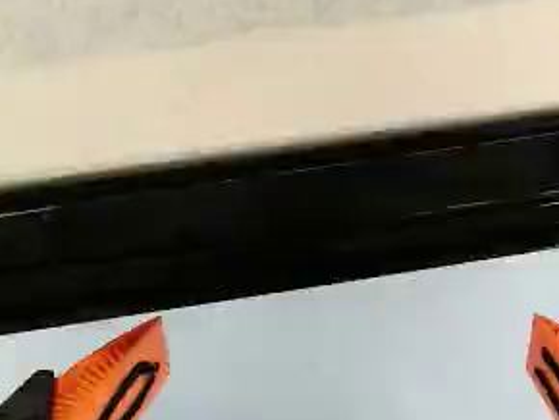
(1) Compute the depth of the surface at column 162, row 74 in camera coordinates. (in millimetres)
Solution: 126 mm
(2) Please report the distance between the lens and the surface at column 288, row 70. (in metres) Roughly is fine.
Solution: 0.12 m
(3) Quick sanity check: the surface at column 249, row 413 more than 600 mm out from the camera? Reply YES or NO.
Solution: YES
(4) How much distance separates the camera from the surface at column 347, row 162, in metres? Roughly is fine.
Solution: 0.13 m
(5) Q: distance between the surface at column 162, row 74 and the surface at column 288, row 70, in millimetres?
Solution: 32 mm
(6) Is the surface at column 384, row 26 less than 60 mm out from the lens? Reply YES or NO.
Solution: NO
